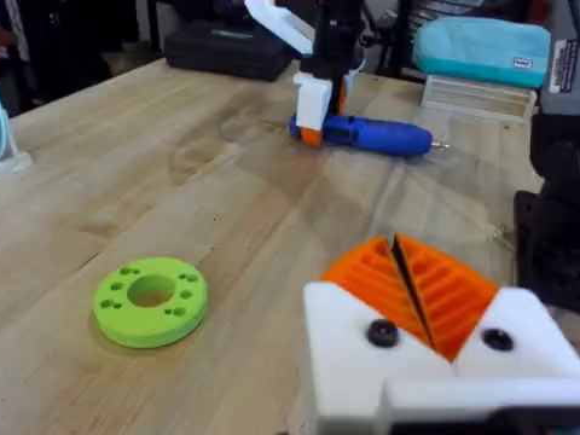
Which one is deeper in the image, the point at (526,123) or the point at (177,128)?
(A) the point at (177,128)
(B) the point at (526,123)
Answer:
B
Camera distance of the point at (158,19)?
(A) 4.94 meters
(B) 1.62 meters
(C) 2.83 meters
Answer:
C
Work out how far the point at (253,44) is from the camera's viewpoint.
(A) 0.87 meters
(B) 0.42 meters
Answer:
A
Tell me how much more distant the point at (39,244) is than the point at (97,366).
(A) 0.11 meters
(B) 0.18 meters
Answer:
A
Estimate how far from the lens the point at (220,198) is.
(A) 0.52 meters
(B) 0.25 meters
(C) 0.12 meters
(D) 0.06 meters
Answer:
A
